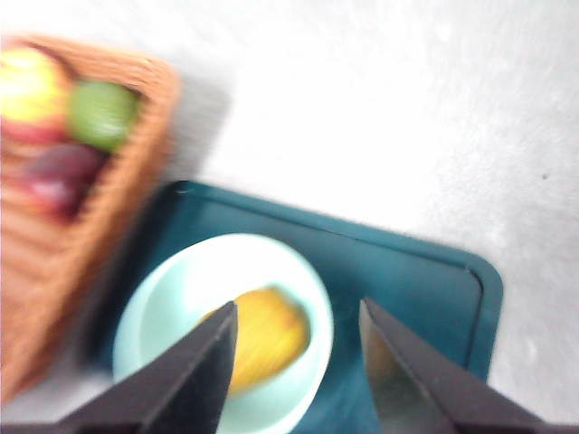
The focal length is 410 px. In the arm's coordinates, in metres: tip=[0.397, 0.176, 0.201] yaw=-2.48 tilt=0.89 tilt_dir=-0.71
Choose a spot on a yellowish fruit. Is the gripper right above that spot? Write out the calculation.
Yellowish fruit: pixel (267, 335)
Going straight down, the gripper lands at: (357, 380)
Error right in the picture ≈ -0.047 m
Error up in the picture ≈ 0.020 m
Picture right, in the arm's axes = (cos(yaw), sin(yaw)) = (cos(-2.48), sin(-2.48)) = (-0.789, -0.614)
Picture up, in the arm's axes = (-sin(yaw), cos(yaw)) = (0.614, -0.789)
Move = error right · picture right + error up · picture up = -0.047 · (-0.789, -0.614) + 0.020 · (0.614, -0.789) = (0.049, 0.013) m
New position = tip + move = (0.397, 0.176) + (0.049, 0.013) = (0.446, 0.189) m
Distance to move = √(0.049² + 0.013²) = 0.051 m
Lined up (within 0.02 m)? 0.051 ≥ 0.02, so no
